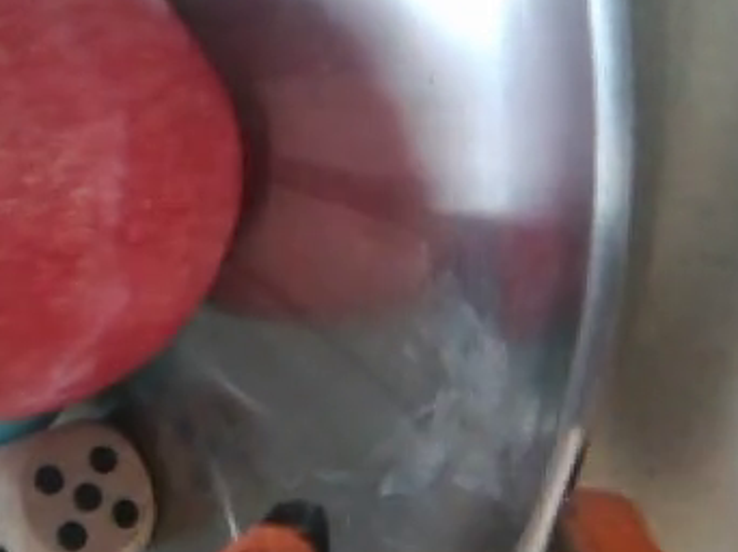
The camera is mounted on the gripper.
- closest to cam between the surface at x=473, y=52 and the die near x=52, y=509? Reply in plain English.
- Between the surface at x=473, y=52 and the die near x=52, y=509, the one closer to the camera is the surface at x=473, y=52.
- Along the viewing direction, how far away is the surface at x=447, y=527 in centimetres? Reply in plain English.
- From where the picture was taken, the surface at x=447, y=527 is about 15.8 cm away.
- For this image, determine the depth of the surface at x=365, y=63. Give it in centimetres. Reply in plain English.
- From where the picture was taken, the surface at x=365, y=63 is about 15.3 cm away.
